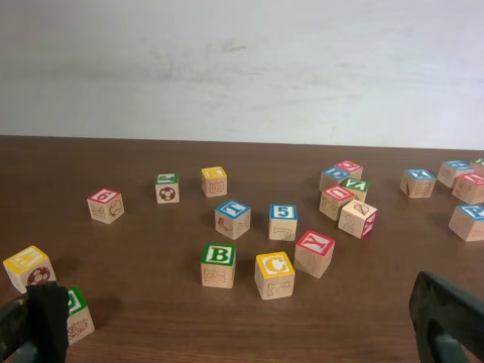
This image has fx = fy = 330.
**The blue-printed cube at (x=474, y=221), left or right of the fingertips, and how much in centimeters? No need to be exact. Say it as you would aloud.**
Right twenty-eight centimetres

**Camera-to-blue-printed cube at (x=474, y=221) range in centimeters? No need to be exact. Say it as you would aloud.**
Thirty-six centimetres

